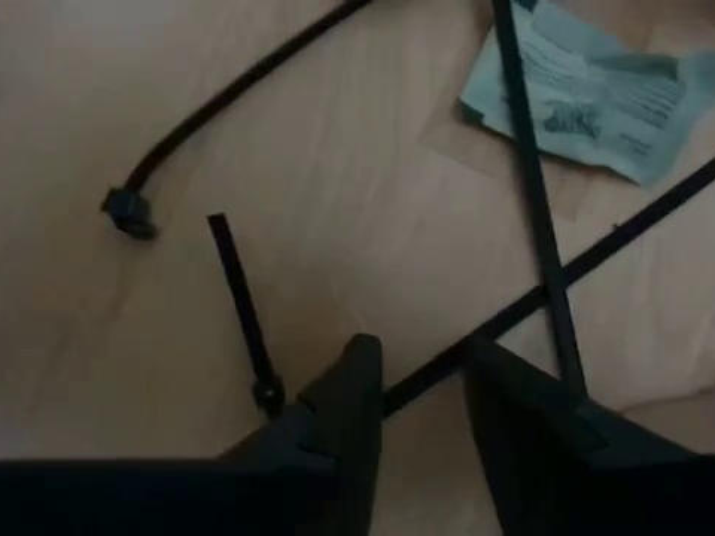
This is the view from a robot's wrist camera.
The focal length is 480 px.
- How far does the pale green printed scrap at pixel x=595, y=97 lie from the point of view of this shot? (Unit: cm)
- Looks like 11.0cm.
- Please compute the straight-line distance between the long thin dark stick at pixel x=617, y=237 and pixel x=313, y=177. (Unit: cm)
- roughly 7.0cm
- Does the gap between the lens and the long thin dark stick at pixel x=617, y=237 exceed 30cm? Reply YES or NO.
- NO
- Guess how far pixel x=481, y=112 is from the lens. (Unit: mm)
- Close to 107mm.
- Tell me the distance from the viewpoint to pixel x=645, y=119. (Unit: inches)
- Approximately 4.3in.
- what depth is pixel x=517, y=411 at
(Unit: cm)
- 7.3cm, roughly.
